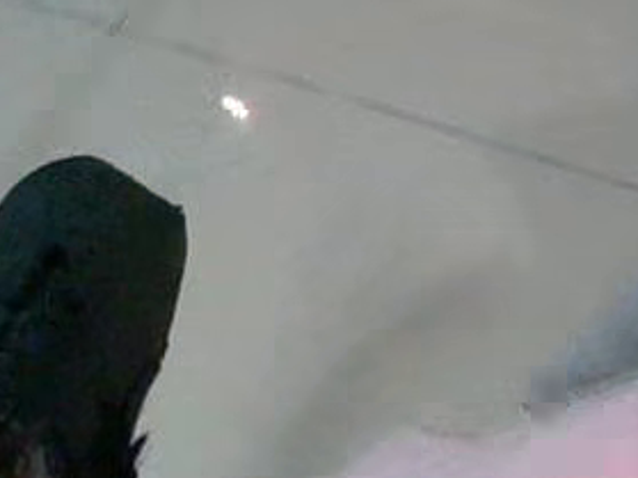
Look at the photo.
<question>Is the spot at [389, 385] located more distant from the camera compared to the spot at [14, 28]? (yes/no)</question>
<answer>No.</answer>
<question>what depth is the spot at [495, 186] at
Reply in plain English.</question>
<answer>I'd estimate 847 millimeters.</answer>
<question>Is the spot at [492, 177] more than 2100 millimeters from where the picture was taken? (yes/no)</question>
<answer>No.</answer>
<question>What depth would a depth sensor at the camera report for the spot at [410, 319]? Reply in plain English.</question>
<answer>765 millimeters, roughly.</answer>
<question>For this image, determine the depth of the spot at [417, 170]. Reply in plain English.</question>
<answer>Around 852 millimeters.</answer>
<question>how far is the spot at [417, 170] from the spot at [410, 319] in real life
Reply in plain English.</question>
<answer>155 millimeters</answer>
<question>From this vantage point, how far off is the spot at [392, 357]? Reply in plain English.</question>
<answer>About 742 millimeters from the camera.</answer>
